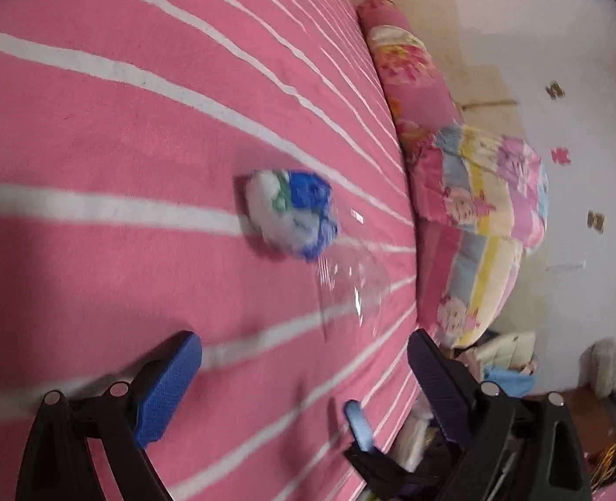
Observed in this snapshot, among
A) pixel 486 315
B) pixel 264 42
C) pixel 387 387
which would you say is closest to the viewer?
pixel 264 42

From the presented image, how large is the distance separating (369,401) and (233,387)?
0.230m

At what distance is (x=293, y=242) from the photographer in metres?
0.135

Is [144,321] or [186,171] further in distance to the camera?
[186,171]

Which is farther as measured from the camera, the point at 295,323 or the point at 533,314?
the point at 533,314

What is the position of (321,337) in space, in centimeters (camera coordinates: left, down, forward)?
(-1.0, 6.2, 18.8)

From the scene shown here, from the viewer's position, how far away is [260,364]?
0.128 m

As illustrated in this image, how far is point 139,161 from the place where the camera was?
3.10 inches

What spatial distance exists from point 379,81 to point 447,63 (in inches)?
58.89

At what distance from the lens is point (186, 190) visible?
3.87 inches

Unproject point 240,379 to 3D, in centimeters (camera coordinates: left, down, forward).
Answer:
(3.1, 6.0, 11.3)

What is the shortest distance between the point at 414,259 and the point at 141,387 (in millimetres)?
646

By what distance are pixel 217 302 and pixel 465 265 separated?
632mm

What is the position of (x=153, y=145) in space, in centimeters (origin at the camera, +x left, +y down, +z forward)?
(5.7, -4.0, 8.4)

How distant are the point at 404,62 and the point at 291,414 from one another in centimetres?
86.3

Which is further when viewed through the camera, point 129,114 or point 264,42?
point 264,42

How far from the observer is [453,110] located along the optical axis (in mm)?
656

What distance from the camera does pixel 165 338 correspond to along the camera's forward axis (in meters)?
0.083

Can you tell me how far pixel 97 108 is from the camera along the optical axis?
61 millimetres

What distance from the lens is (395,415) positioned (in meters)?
0.389

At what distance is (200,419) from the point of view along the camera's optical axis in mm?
89

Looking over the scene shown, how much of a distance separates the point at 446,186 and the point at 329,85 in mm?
437

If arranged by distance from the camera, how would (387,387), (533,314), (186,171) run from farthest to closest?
(533,314) → (387,387) → (186,171)
